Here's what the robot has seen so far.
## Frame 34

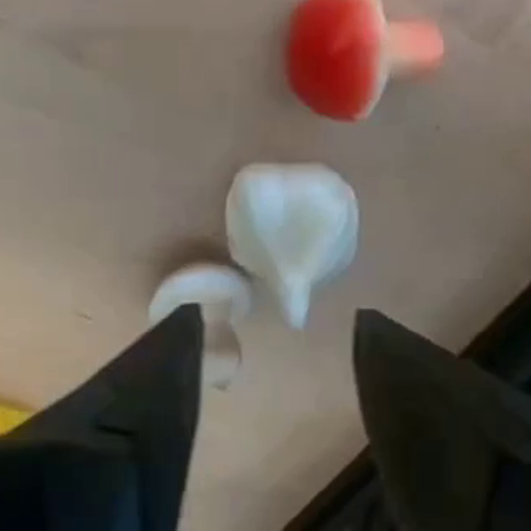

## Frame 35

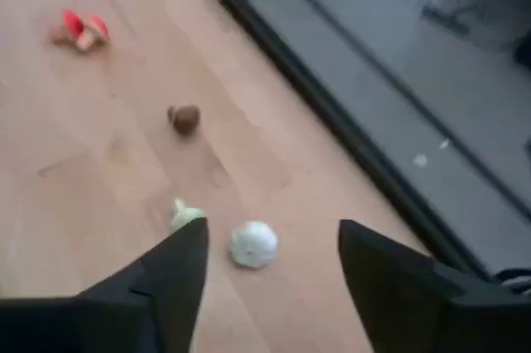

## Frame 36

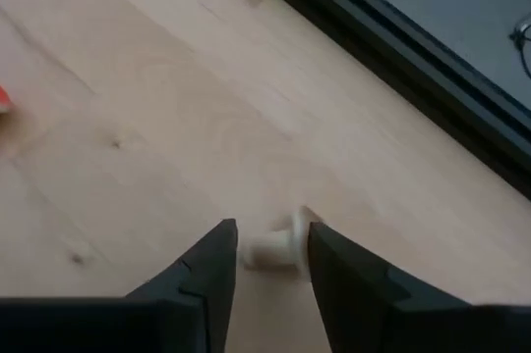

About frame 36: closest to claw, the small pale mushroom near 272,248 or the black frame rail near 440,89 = small pale mushroom
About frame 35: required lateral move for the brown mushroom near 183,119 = left
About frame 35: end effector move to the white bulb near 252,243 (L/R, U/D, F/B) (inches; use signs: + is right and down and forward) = (-0.3, 2.7, 4.0)
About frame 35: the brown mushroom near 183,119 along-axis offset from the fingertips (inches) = 7.2
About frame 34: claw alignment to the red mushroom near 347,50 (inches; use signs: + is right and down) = (0.5, -2.1)
